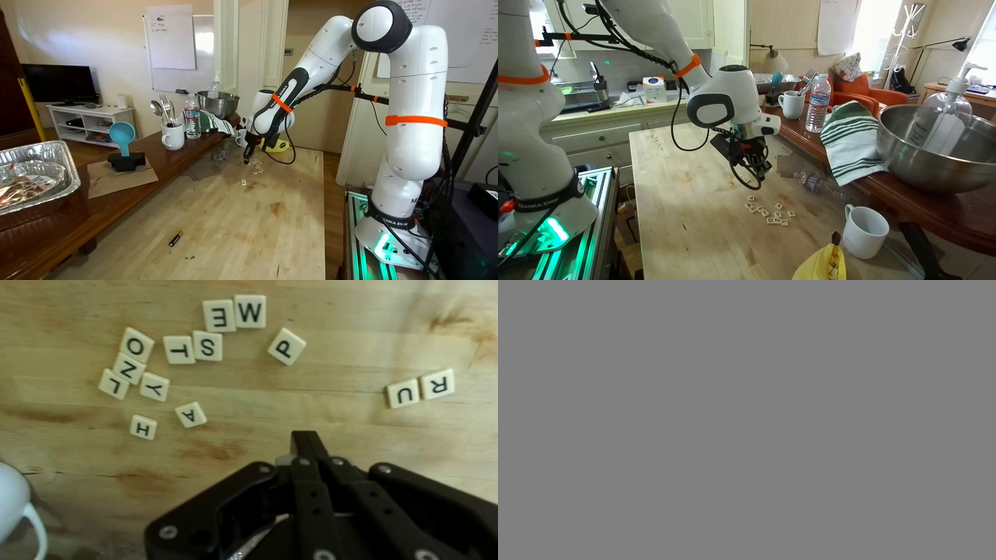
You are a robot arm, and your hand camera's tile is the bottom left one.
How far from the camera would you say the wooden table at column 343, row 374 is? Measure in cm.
Its depth is about 19.7 cm.
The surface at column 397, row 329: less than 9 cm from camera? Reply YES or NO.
NO.
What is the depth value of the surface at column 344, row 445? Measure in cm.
About 23.1 cm from the camera.
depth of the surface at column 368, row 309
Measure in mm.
I'd say 173 mm.
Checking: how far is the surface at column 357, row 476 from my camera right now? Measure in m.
Around 0.115 m.
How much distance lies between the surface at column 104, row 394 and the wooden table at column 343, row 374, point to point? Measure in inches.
7.0 in
